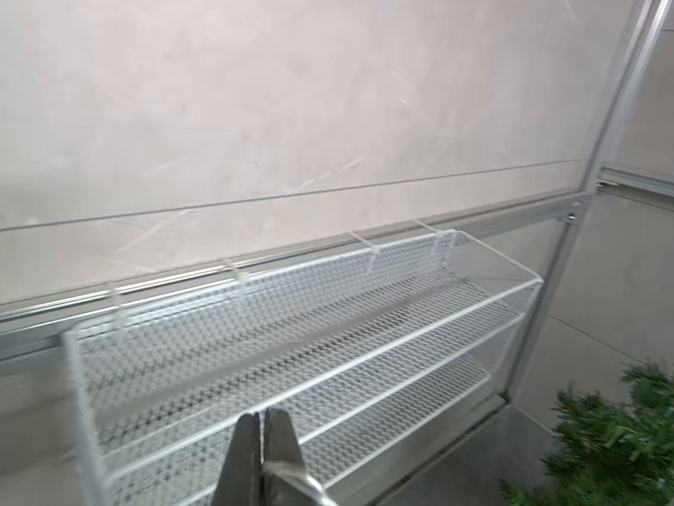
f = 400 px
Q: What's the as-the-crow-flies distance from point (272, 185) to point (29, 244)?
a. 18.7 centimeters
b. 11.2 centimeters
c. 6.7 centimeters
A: a
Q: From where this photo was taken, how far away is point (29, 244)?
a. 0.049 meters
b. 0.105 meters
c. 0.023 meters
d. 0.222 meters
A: d
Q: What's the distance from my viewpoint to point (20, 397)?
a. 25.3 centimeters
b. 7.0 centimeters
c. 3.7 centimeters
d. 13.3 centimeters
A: a
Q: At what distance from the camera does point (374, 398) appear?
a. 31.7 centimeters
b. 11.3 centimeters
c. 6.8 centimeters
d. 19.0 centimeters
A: a
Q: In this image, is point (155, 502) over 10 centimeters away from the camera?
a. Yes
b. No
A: a
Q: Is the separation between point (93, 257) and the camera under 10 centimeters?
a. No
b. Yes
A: a
